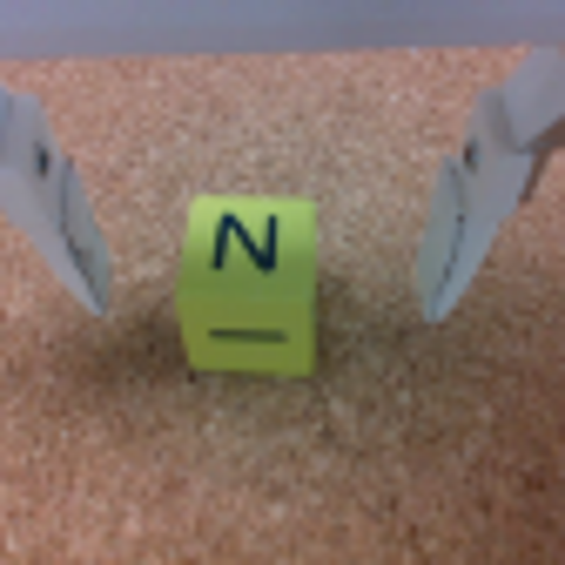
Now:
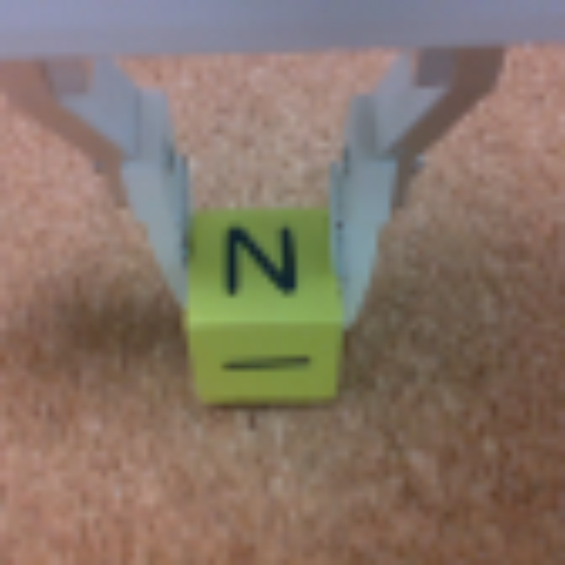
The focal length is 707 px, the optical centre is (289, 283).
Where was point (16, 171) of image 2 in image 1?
out of view
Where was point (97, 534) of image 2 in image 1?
[45, 468]
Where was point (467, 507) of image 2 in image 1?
[379, 448]
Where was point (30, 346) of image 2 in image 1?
out of view
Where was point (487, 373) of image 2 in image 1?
[408, 335]
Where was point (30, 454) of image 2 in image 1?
out of view
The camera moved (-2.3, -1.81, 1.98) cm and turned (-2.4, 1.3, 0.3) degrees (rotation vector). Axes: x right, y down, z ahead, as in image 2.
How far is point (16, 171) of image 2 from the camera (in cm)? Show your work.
Same point in image 1: out of view, so can't triangulate
Depth by eye ≈ 24.2 cm
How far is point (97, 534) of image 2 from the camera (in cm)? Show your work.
Same point in image 1: (45, 468)
Lens distortion: small
Corrected for the turn = (45, 468) rotated by (2.4, -1.3, -0.3) degrees = (30, 439)
Parallax in y = 439 − 534 = -95 px
Pixels from centre = 439 − 283 = 156 px
Depth = (focal length × move down − pixels from centre × move ahead) / parallax = (707 × (-1.81) − 156 × 1.98) / (-95) = (-1279.67 − 308.88) / (-95) = -1588.55 / (-95) = 16.7 cm
